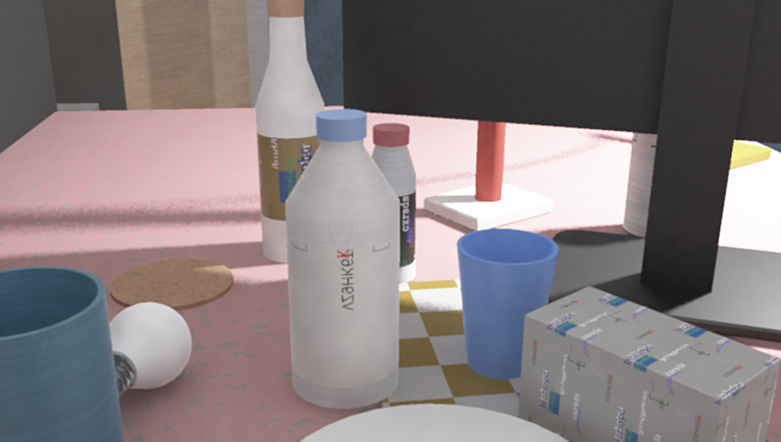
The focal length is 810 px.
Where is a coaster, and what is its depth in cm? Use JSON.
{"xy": [172, 284], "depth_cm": 67.5}
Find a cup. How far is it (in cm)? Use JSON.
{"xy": [502, 294], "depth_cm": 50.9}
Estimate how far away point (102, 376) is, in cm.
39.6
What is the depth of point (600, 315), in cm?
46.7
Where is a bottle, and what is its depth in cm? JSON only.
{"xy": [285, 122], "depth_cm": 68.6}
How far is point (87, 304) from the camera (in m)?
0.426
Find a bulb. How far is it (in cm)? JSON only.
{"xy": [148, 346], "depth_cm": 49.8}
